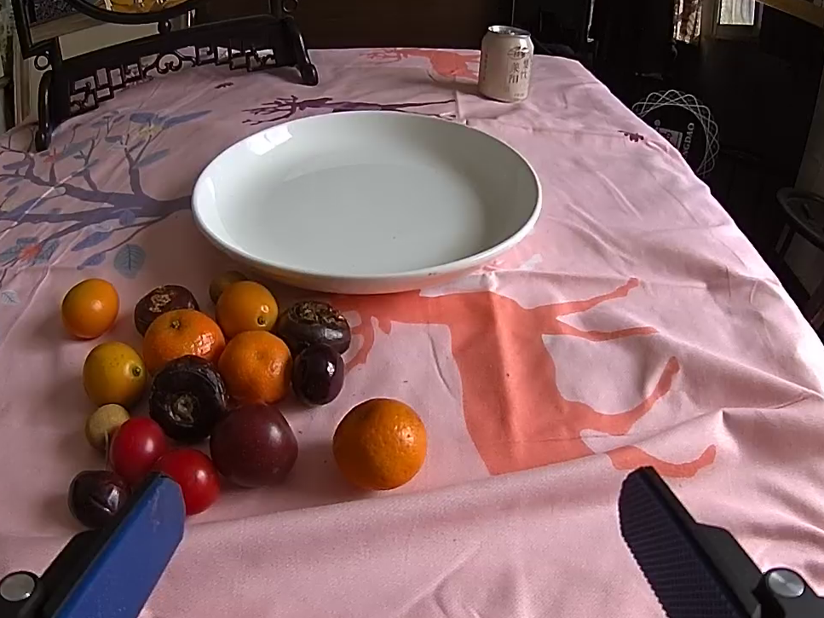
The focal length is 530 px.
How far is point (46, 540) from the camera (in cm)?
16.8
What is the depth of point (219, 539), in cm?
18.9
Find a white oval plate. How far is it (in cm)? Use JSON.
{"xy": [356, 200], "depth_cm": 39.2}
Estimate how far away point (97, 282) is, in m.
0.29
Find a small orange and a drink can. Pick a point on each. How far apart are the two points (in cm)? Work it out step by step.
Small orange: at (379, 439), depth ≈ 20.9 cm
Drink can: at (507, 50), depth ≈ 55.5 cm
Gap in the image plane ≈ 39.5 cm
Depth gap = 55.5 − 20.9 = 34.6 cm
Distance = √(gap in the image plane² + depth gap²) = √(39.5² + 34.6²) = 52.5 cm
